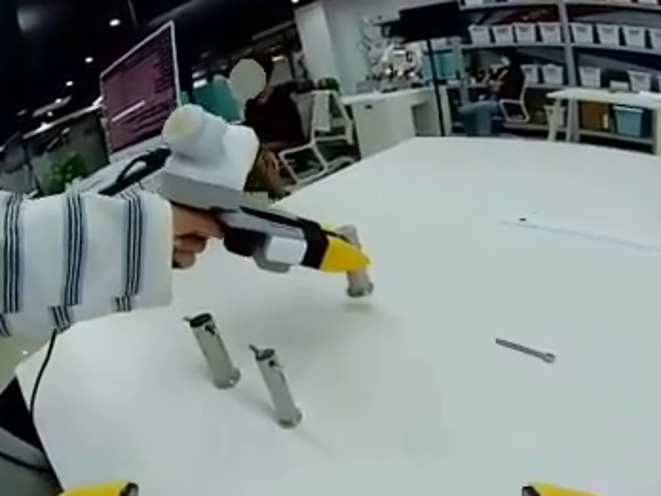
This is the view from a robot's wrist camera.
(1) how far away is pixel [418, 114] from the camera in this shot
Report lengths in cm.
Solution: 384
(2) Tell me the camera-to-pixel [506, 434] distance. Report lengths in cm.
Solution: 22
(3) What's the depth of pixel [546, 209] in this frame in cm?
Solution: 54
